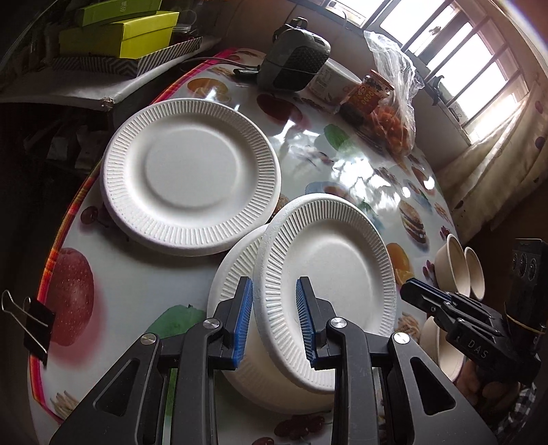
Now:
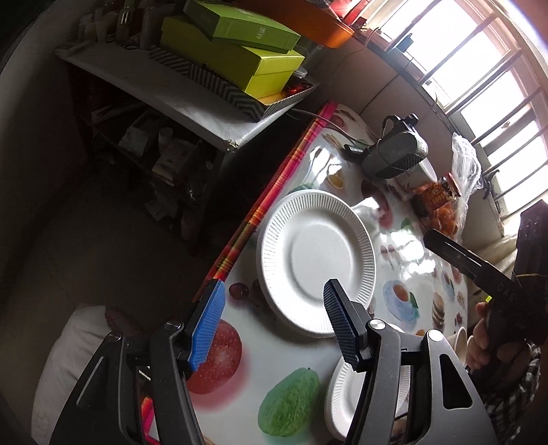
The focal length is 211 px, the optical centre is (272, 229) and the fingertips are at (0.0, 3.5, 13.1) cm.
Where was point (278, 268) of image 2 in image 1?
[127, 181]
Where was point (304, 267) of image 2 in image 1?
[165, 174]
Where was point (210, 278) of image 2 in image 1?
[67, 210]
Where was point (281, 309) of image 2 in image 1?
[132, 227]
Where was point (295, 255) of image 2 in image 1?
[150, 164]
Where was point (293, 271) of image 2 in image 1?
[148, 181]
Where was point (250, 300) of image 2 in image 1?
[99, 221]
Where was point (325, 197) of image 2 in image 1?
[192, 102]
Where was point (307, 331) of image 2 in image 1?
[174, 249]
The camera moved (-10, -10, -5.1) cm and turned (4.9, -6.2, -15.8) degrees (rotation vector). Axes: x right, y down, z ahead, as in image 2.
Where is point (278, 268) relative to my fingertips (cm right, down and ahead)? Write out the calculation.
In image 1: (127, 181)
Lens distortion: too large to triangulate
Depth by eye ≈ 21.4 cm
Right of the camera = (x - centre x) · depth / focal length = (278 - 272) · 21.4 / 211 = 0.6 cm
Down from the camera = (y - centre y) · depth / focal length = (268 - 229) · 21.4 / 211 = 4.0 cm
Offset = (right, down, depth) - fingertips = (0.6, 4.0, 21.4) - (0.0, 3.5, 13.1) = (0.6, 0.5, 8.3) cm
Between the fingers? no
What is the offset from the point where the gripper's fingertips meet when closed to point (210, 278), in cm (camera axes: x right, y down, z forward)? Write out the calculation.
In image 1: (67, 210)
Lens distortion: too large to triangulate
Depth by eye ≈ 19.3 cm
Right of the camera ≈ -6.0 cm
Down from the camera ≈ 4.6 cm
Offset = (right, down, depth) - fingertips = (-6.0, 4.6, 19.3) - (0.0, 3.5, 13.1) = (-6.0, 1.1, 6.2) cm
Between the fingers? no
